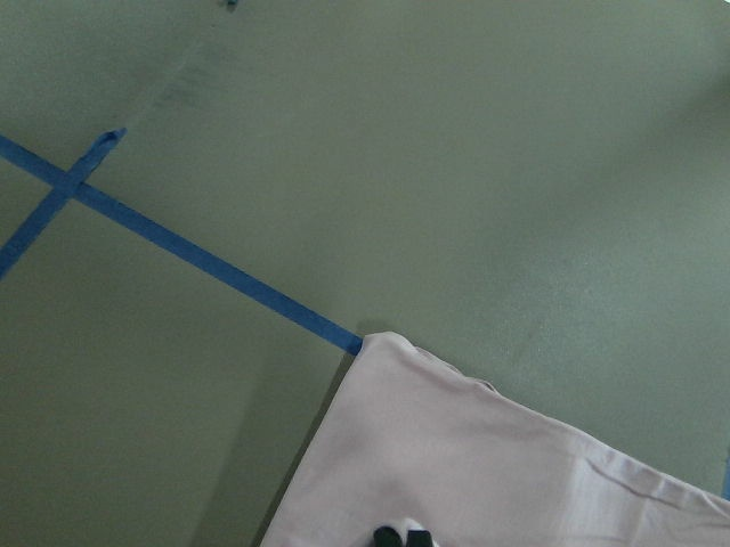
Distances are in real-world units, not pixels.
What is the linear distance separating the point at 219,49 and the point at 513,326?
0.797 ft

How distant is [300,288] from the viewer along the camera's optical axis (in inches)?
11.36

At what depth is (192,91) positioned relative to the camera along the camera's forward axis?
0.311m

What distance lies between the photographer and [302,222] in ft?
0.987

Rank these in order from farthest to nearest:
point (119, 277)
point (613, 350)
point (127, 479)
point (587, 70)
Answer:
point (587, 70), point (613, 350), point (119, 277), point (127, 479)

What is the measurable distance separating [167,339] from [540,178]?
0.246 meters

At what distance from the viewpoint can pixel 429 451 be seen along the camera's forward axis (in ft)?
0.901

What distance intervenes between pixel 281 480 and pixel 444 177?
19.8cm

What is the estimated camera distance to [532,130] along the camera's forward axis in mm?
356

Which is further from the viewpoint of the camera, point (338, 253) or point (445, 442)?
point (338, 253)

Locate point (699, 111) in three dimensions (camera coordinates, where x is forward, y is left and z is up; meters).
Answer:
(0.396, -0.251, 0.124)

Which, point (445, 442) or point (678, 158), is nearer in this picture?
point (445, 442)

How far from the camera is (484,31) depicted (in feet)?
1.226

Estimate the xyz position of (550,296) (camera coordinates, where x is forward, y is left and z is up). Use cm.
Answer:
(32.0, -11.2, -1.2)

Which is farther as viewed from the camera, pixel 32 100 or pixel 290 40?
pixel 290 40

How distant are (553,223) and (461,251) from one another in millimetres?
68

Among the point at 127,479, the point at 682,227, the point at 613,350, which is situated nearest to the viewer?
the point at 127,479

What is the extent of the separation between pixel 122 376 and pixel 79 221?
8.5 cm

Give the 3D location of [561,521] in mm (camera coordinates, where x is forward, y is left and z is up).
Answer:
(281, -104, -130)

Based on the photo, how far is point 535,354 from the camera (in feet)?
1.006

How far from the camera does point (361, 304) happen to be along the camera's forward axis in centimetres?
29.2

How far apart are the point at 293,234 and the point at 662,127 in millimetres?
282

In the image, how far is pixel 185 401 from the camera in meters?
0.260
